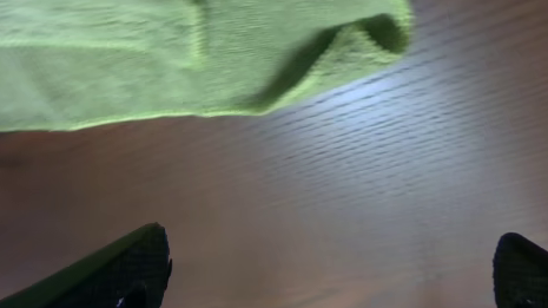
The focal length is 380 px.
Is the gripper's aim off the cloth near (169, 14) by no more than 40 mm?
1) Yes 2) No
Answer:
2
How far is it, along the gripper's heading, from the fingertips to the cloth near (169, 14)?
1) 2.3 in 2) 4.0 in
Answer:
1
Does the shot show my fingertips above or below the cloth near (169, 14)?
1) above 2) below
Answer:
2
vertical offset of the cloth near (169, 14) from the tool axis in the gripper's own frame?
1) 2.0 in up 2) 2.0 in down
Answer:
1
